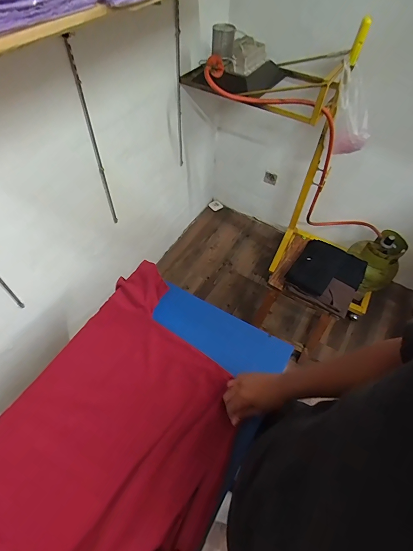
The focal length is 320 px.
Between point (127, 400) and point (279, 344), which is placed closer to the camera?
point (127, 400)

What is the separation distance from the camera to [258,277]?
1.934 metres

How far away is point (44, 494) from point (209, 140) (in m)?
1.699

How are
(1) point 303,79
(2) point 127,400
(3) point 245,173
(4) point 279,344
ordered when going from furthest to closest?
(3) point 245,173
(1) point 303,79
(4) point 279,344
(2) point 127,400

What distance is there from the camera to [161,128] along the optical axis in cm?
139.4

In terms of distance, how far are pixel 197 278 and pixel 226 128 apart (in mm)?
856

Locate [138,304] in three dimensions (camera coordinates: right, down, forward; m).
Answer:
(-0.182, 0.077, 0.842)

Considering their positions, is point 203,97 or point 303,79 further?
point 203,97

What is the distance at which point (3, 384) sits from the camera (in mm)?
1257

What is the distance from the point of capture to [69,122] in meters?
0.988

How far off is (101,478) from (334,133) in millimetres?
1333

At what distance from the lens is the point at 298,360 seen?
160.9 centimetres

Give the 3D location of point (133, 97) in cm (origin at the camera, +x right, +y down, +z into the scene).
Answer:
(-27.7, -68.0, 120.5)

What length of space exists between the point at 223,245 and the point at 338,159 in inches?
33.57

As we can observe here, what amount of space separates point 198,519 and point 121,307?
0.496m

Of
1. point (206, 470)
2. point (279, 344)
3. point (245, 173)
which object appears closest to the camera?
point (206, 470)

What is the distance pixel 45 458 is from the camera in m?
0.622

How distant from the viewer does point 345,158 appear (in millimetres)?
1341

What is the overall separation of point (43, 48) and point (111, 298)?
675mm

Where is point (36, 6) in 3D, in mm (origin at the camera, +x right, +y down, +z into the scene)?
(-247, -392, 460)

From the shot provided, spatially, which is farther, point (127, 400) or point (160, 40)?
point (160, 40)

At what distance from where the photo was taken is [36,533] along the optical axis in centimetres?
55.1

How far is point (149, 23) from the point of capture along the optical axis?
1.100 metres
